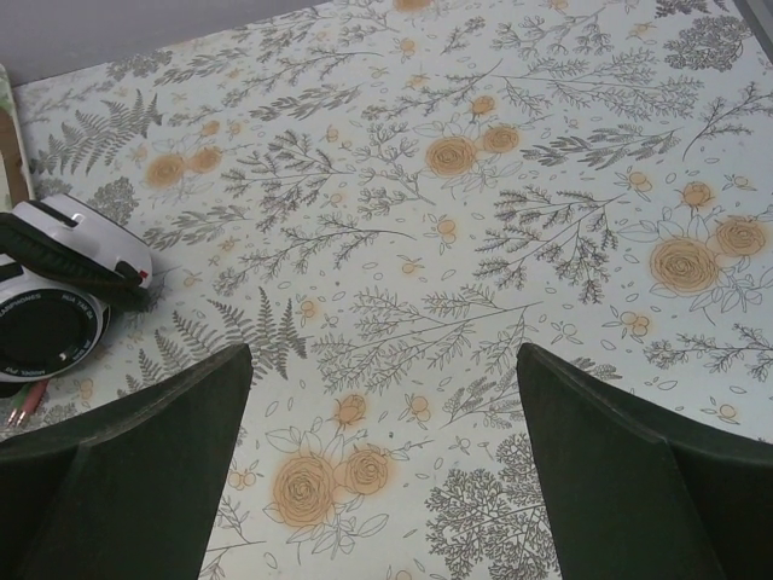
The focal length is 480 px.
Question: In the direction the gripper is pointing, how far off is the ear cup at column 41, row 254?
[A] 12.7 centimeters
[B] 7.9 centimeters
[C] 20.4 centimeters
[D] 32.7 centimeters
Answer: [A] 12.7 centimeters

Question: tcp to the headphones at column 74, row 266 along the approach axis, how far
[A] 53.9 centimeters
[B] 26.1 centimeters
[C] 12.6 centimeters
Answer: [C] 12.6 centimeters

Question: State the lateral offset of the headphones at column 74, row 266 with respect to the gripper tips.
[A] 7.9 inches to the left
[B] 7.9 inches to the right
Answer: [A] 7.9 inches to the left

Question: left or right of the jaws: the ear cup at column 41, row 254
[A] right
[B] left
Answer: [B] left

